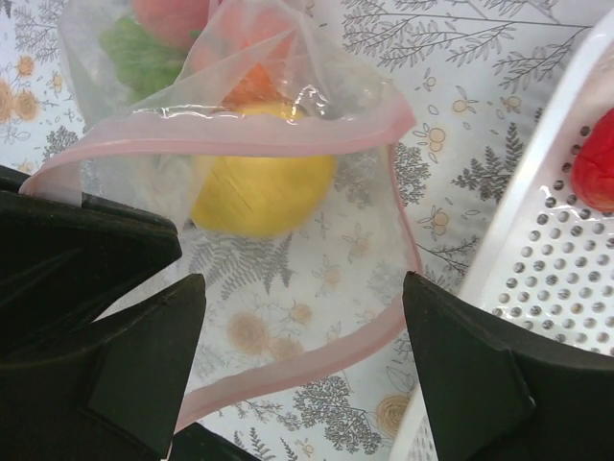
<question>Which lies at the greater depth: point 593,293 or point 308,342?</question>
<answer>point 308,342</answer>
<question>From the camera's point of view, is point 89,351 or point 578,293 farther away?</question>
<answer>point 578,293</answer>
<question>Depth of point 560,28 from the viewer? Give it in centimetres.</question>
<answer>23.5</answer>
<question>I want to know how far point 374,21 is from the camera. Give it in centimetres.</question>
<answer>26.9</answer>
<question>depth from camera for point 321,24
Give it in centimetres.</question>
<answer>28.1</answer>
